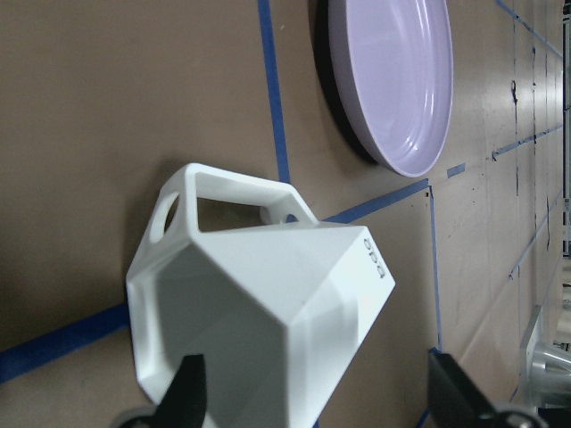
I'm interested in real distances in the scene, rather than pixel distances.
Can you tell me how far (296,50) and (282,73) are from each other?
21 millimetres

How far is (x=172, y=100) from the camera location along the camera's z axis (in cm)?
17.8

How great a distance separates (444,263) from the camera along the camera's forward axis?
0.47 m

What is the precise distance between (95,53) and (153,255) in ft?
0.25

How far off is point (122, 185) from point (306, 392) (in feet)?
0.33

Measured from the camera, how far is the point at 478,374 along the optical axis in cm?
60.0

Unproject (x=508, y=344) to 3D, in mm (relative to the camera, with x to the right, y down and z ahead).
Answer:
(411, 247, 773)

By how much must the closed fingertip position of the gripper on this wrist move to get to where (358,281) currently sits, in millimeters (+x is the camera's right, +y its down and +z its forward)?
(17, -30, 13)

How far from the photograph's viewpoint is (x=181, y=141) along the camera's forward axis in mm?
182

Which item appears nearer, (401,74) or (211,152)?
(211,152)

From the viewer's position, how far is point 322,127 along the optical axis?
267 millimetres

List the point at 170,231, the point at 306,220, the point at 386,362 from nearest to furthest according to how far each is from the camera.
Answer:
the point at 170,231 → the point at 306,220 → the point at 386,362

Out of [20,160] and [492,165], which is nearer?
[20,160]

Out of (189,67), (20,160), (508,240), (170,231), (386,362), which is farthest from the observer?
(508,240)

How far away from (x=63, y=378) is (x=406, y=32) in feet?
1.17

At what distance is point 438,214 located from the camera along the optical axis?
0.45 metres

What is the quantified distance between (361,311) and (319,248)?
3.1 centimetres

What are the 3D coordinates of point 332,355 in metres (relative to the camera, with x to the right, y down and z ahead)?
(0.015, 0.050, 0.144)

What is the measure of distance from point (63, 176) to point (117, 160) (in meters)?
0.02

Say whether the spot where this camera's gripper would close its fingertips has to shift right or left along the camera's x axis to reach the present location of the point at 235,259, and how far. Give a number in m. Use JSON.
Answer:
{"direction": "left", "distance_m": 0.030}

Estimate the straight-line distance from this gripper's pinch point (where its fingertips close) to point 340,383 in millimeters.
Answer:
149

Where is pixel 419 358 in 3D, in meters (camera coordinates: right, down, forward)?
(0.130, 0.146, 0.413)

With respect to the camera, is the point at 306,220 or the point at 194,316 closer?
the point at 194,316

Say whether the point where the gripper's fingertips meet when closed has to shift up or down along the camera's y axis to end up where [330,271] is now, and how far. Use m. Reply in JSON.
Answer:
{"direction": "up", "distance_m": 0.036}

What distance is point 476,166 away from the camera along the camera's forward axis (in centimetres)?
57.1

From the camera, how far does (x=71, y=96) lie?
14.4cm

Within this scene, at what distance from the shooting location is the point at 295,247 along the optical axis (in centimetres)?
15.9
